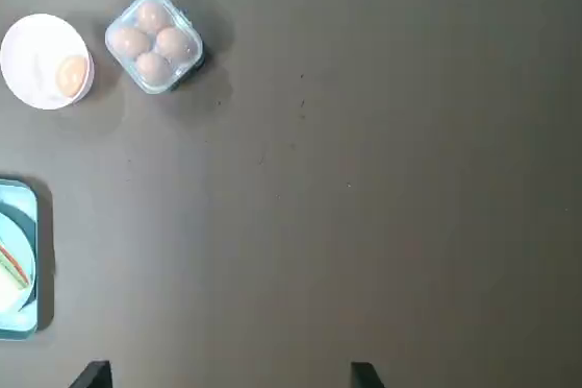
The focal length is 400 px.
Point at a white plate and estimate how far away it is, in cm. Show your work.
Position in the image: (39, 41)
Opposite edges: (4, 78), (85, 45)
Size in pixels = √((85 − 4)² + (78 − 45)²) = 87 px
Actual size ≈ 11.9 cm
Depth = focal length × actual size / size in pixels = 400 × 11.9 / 87 = 54.7 cm
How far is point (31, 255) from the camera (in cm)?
59.7
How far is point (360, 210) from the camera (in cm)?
59.5
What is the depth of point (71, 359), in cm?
64.4
